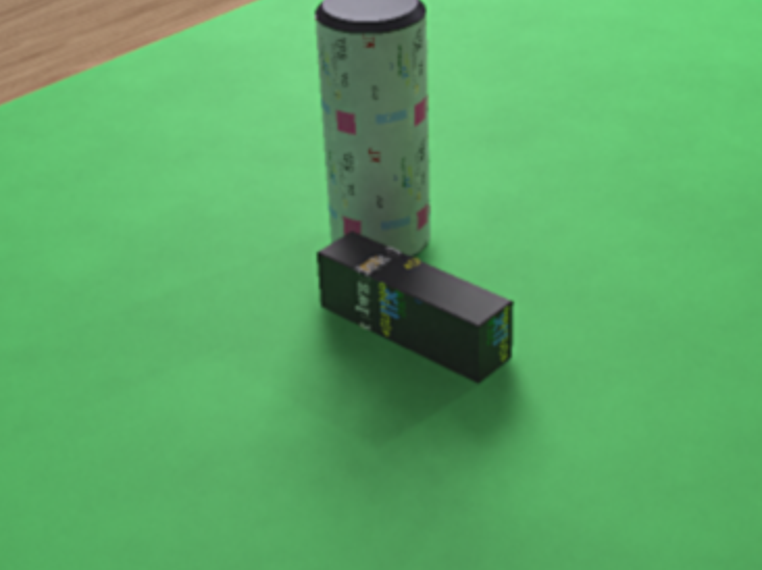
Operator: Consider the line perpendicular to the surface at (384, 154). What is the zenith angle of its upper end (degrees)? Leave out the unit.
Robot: 90
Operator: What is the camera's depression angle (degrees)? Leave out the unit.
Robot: 34
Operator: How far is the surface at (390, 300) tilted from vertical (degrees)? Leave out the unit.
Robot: 1
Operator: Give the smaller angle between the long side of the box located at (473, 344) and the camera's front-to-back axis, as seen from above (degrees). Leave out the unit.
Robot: 47
